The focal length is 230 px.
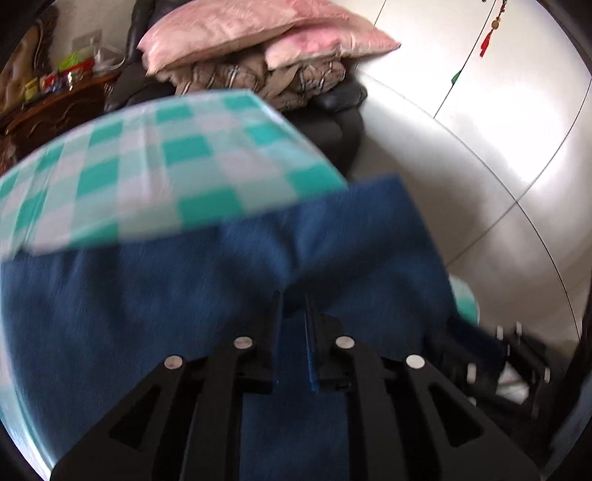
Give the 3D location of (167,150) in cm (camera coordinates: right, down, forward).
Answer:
(-14.4, -10.5, 21.4)

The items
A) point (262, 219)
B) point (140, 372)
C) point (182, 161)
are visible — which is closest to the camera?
point (140, 372)

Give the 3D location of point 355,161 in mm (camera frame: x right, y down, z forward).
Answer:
(263, -357, 933)

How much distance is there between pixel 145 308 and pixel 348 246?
12.4cm

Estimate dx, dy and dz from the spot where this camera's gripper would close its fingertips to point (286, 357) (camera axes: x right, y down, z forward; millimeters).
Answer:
(-4, 25, -22)

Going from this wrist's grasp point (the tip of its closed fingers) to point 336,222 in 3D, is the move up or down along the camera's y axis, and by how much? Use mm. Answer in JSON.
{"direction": "up", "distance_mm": 48}

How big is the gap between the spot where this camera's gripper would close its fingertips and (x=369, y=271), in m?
0.051

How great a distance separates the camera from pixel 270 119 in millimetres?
298

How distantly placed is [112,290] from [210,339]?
0.065 metres

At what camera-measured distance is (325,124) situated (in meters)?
0.697

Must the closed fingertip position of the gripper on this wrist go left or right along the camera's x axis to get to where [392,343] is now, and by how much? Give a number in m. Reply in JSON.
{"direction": "right", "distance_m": 0.061}

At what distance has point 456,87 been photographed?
0.459 metres

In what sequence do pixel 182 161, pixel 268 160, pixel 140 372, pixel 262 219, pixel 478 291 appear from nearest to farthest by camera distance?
pixel 140 372, pixel 262 219, pixel 182 161, pixel 268 160, pixel 478 291

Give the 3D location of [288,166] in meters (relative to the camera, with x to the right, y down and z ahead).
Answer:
(-0.007, -0.083, 0.237)

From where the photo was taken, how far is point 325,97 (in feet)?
2.205

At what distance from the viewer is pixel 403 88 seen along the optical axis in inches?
24.09

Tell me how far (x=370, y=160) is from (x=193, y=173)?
833mm

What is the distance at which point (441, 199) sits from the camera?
0.687 meters

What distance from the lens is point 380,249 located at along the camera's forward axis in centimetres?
14.4

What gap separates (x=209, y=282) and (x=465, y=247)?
34.10 inches

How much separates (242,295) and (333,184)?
6.47 inches

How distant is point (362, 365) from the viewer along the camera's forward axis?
0.064 m

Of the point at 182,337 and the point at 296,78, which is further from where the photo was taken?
the point at 296,78

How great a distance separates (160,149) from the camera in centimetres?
21.3

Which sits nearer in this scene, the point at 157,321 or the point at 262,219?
the point at 157,321

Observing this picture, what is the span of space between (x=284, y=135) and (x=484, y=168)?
66.8 cm

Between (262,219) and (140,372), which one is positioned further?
(262,219)
